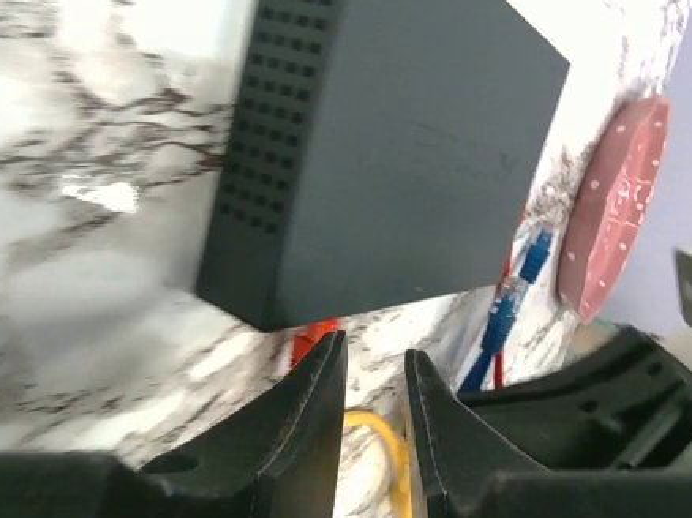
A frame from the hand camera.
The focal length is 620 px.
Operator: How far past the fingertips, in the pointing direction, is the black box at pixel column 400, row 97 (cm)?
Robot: 5.5
